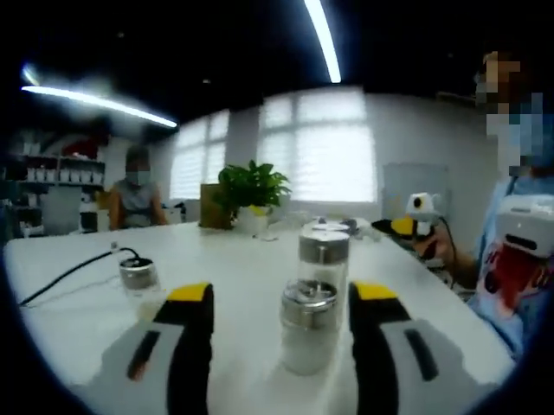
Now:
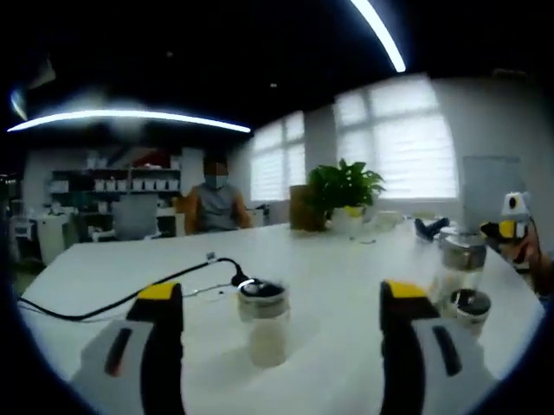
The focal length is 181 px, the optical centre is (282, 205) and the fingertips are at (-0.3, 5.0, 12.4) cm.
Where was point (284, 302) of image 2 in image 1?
[151, 274]
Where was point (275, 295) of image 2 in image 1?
[145, 267]
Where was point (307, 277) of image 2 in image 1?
[208, 271]
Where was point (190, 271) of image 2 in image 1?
[97, 257]
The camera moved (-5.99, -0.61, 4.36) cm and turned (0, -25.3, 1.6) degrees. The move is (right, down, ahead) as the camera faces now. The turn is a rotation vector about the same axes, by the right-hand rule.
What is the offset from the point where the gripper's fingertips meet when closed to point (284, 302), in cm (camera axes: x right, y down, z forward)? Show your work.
In image 1: (151, 274)
Lens distortion: too large to triangulate
Estimated depth: about 13.1 cm
Right of the camera: about 0.2 cm
Down from the camera: about 7.8 cm
Offset = (right, down, depth) - fingertips = (0.2, 7.8, 13.1) - (-0.3, 5.0, 12.4) = (0.5, 2.8, 0.7) cm
Between the fingers? no
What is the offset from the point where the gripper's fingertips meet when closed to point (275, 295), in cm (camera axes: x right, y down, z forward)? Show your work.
In image 1: (145, 267)
Lens distortion: too large to triangulate
Estimated depth: about 13.1 cm
Right of the camera: about -0.5 cm
Down from the camera: about 7.2 cm
Offset = (right, down, depth) - fingertips = (-0.5, 7.2, 13.1) - (-0.3, 5.0, 12.4) = (-0.2, 2.2, 0.7) cm
Between the fingers? no
